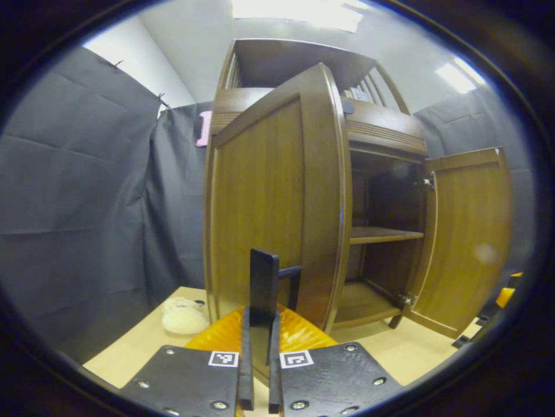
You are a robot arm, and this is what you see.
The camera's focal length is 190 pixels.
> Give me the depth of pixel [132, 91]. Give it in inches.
Approximately 29.1 in.
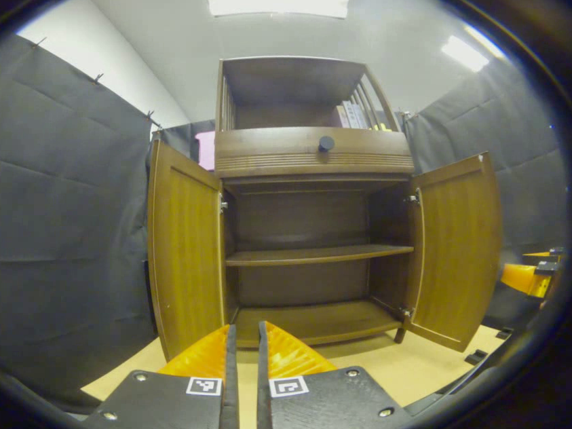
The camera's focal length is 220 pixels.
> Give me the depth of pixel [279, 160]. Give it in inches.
Approximately 22.7 in.
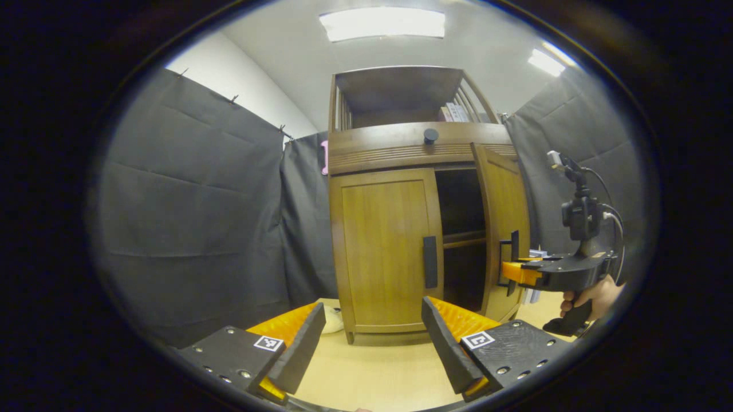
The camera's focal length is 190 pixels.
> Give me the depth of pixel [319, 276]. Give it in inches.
Approximately 37.0 in.
